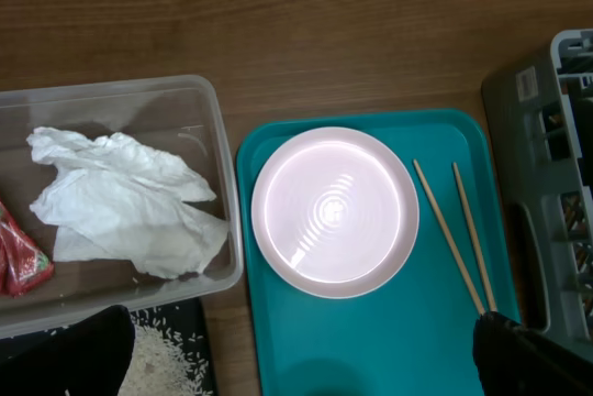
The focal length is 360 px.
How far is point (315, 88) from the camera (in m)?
0.432
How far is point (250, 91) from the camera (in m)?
0.418
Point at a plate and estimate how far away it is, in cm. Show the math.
Location: (334, 208)
Endpoints: (334, 128), (334, 297)
Size in the image = 297 - 128 = 169 px
Actual size ≈ 18.4 cm
Depth = focal length × actual size / size in the image = 360 × 18.4 / 169 = 39.2 cm
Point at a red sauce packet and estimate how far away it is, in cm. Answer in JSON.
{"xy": [24, 265], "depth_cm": 33.3}
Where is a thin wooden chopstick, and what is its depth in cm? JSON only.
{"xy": [425, 183], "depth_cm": 42.9}
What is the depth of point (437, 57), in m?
0.467
